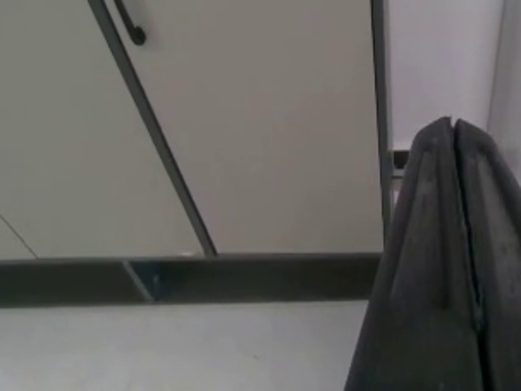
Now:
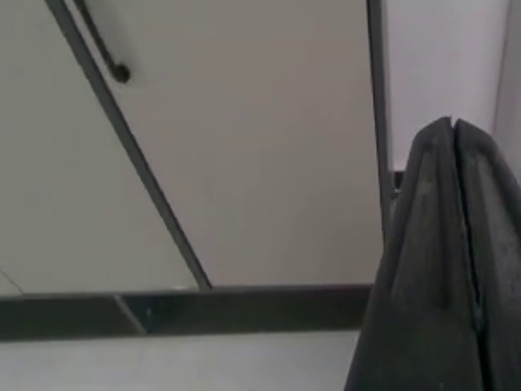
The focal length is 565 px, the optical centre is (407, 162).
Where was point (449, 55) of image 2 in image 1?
[447, 38]
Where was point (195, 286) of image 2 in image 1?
[201, 253]
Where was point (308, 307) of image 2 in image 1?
[309, 278]
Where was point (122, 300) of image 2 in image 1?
[130, 266]
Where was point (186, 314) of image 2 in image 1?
[192, 284]
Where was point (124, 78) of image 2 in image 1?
[141, 41]
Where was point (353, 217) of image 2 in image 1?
[353, 185]
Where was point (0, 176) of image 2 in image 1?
[21, 138]
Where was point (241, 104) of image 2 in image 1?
[250, 69]
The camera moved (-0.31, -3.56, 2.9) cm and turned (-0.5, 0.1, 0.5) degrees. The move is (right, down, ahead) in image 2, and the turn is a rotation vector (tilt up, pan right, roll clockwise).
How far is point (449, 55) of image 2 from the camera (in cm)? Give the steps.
Match in image 1: (447, 38)
Lens distortion: small
Corrected for the turn = (447, 38) rotated by (0.5, -0.1, -0.5) degrees = (445, 32)
Disparity in y = 32 - 55 = -23 px
Pixels from centre = 32 - 162 = -130 px
Depth = (focal length × move down - pixels from centre × move ahead) / disparity = (565 × (-3.56) - (-130) × 2.9) / (-23) = (-2011.4 - (-377)) / (-23) = -1634.4 / (-23) = 71.1 cm
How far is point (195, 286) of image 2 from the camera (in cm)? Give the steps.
Match in image 1: (201, 253)
Lens distortion: small
Corrected for the turn = (201, 253) rotated by (0.5, -0.1, -0.5) degrees = (201, 250)
Disparity in y = 250 - 286 = -36 px
Pixels from centre = 250 - 162 = 88 px
Depth = (focal length × move down - pixels from centre × move ahead) / disparity = (565 × (-3.56) - 88 × 2.9) / (-36) = (-2011.4 - 255.2) / (-36) = -2266.6 / (-36) = 63.0 cm
